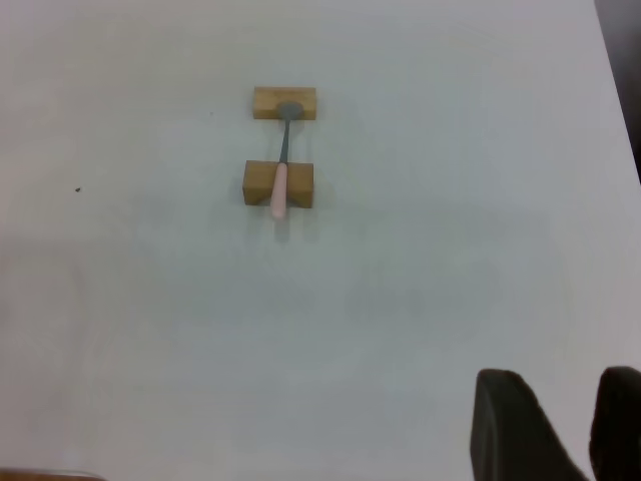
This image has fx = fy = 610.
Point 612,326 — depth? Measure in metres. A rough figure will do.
0.51

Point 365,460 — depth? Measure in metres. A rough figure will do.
0.45

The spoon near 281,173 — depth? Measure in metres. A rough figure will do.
0.53

